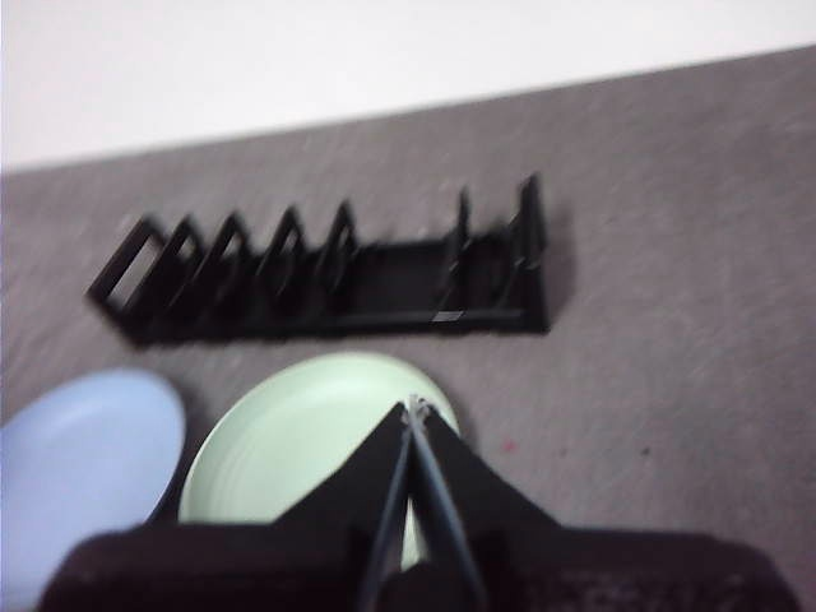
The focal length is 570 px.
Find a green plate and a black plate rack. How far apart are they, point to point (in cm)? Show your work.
Green plate: pixel (293, 430), depth ~ 45.8 cm
Black plate rack: pixel (460, 281), depth ~ 50.3 cm
Difference across the image ~ 18.2 cm
Depth difference = 50.3 - 45.8 = 4.5 cm
Distance = sqrt(difference across the image**2 + depth difference**2) = sqrt(18.2**2 + 4.5**2) = 18.7 cm
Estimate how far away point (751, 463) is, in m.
0.359
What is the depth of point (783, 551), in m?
0.323
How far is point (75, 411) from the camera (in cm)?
51.1
